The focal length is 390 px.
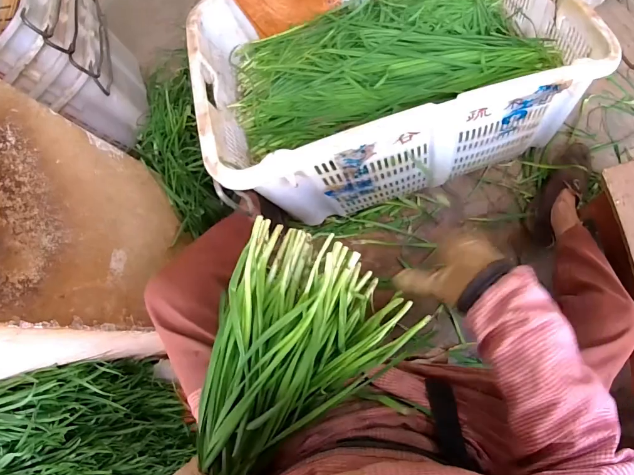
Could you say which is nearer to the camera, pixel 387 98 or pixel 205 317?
pixel 205 317

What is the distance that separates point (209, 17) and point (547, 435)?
86.9 cm

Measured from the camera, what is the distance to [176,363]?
454 mm

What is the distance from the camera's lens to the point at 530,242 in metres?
0.74

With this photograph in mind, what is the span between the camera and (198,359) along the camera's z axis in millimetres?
437

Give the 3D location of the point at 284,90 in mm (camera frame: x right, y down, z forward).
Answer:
(-61, -272, 675)

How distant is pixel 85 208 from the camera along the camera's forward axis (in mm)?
533

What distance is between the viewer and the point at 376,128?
0.49 m

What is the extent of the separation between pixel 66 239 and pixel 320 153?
38.4 cm

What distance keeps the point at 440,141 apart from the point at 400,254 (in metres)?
0.31

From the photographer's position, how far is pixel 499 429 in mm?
368

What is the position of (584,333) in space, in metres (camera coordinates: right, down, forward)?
(0.312, 0.107, 0.360)

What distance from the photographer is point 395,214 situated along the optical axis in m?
0.82

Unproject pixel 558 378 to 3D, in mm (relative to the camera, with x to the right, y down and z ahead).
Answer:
(203, 116, 261)

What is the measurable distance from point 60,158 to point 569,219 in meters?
0.91

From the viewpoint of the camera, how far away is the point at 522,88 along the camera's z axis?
45.3 cm

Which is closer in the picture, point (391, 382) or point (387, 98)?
point (391, 382)

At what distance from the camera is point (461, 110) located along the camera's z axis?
19.75 inches

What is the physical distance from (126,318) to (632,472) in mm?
654

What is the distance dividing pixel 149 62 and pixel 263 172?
3.165 ft
